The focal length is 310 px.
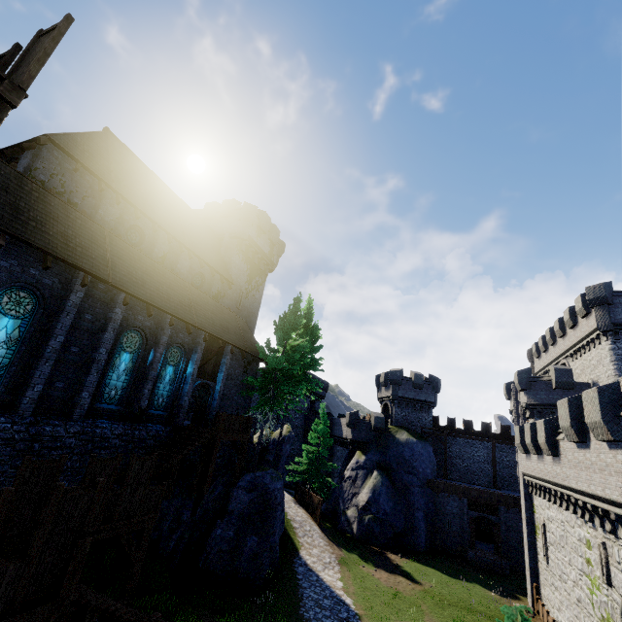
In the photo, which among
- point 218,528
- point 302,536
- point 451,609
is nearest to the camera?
point 218,528

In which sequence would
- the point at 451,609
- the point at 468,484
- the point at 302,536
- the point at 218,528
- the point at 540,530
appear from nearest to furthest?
the point at 218,528, the point at 451,609, the point at 540,530, the point at 302,536, the point at 468,484

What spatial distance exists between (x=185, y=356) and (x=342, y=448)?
31.0m

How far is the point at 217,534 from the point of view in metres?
17.5

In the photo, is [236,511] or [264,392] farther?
[264,392]

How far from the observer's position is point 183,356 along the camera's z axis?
1905cm

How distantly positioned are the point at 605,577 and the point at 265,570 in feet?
54.4

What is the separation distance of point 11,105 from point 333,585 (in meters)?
26.5

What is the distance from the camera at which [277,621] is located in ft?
50.6

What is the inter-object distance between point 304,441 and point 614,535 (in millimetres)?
43164

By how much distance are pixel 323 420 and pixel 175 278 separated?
25.0 meters

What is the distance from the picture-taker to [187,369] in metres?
19.3

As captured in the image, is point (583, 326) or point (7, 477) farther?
point (583, 326)

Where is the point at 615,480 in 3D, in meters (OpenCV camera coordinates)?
(10.78, 6.00, 11.00)

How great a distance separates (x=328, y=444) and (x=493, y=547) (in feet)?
60.1

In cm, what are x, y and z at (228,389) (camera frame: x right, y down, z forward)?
(-613, 584, 2322)

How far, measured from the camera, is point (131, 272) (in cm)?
1616

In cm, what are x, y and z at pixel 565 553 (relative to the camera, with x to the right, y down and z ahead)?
(1359, 1296, 1662)

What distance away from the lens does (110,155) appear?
1903cm

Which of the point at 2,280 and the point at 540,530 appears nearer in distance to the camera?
the point at 2,280

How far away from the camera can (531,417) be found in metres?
29.9

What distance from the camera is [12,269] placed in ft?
37.3

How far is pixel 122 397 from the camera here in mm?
15500
